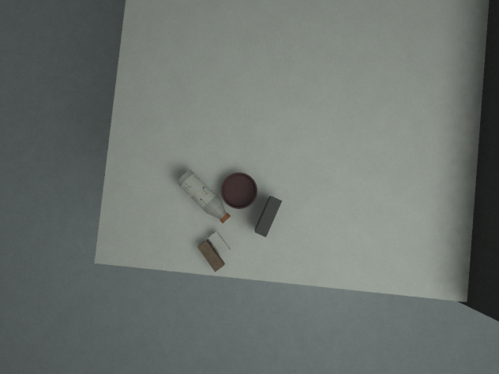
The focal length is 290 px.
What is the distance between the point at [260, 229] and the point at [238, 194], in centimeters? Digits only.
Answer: 13
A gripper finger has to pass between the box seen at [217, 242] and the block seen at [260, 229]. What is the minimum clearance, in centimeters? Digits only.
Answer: 9
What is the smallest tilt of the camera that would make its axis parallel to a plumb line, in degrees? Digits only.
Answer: 3
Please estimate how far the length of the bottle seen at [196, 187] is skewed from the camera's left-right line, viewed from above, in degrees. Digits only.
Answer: 45
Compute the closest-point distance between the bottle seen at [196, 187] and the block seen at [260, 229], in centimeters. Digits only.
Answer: 8
